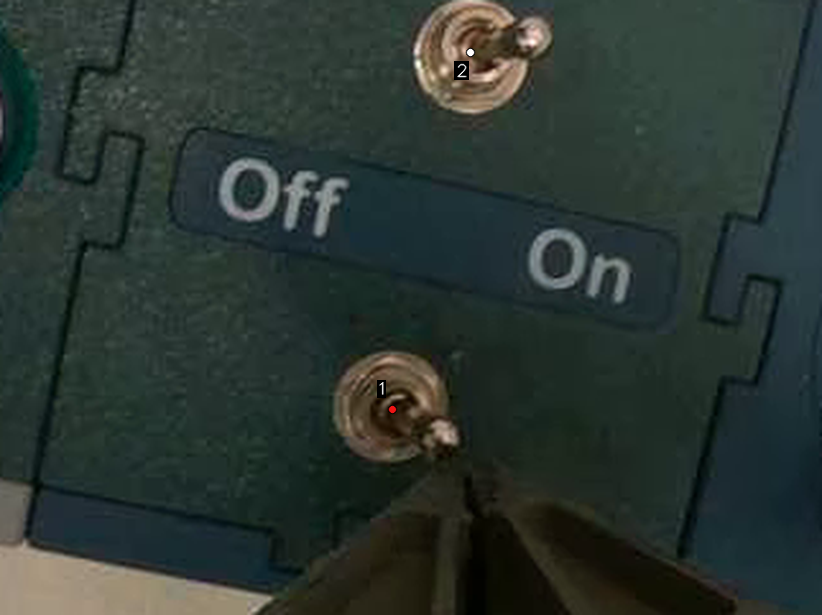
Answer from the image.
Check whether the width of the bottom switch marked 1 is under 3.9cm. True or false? true
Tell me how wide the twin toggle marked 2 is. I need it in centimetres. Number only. 1.7
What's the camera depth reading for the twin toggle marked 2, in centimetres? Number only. 15.8
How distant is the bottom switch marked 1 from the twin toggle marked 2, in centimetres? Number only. 5.4
